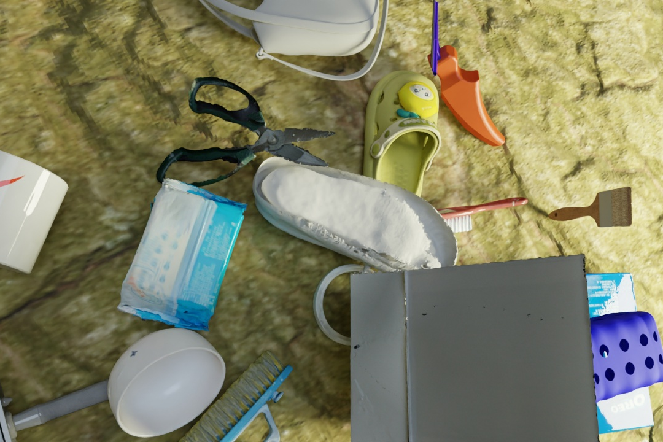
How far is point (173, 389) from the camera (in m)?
0.508
